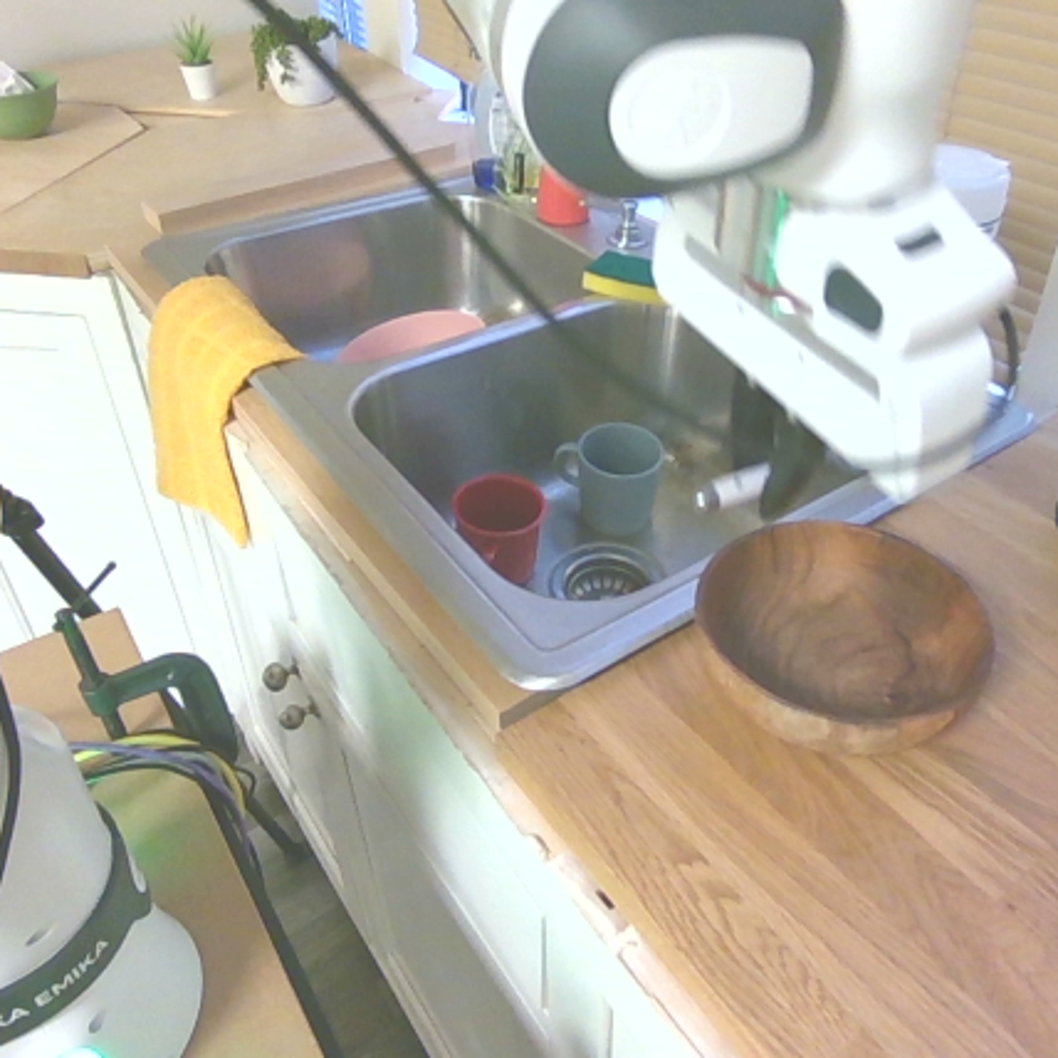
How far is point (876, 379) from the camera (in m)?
0.408
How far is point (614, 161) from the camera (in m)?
0.325
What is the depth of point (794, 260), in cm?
39.0
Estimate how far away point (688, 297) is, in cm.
51.5
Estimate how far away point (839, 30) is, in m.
0.315
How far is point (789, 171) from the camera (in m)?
0.372
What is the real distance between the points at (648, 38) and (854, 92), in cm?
8.9
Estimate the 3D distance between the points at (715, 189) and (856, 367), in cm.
11.8
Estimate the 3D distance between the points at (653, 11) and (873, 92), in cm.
9.5
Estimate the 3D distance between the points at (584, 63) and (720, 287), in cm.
19.7
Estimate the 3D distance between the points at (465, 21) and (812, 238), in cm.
16.3
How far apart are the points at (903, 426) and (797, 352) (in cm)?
7.2
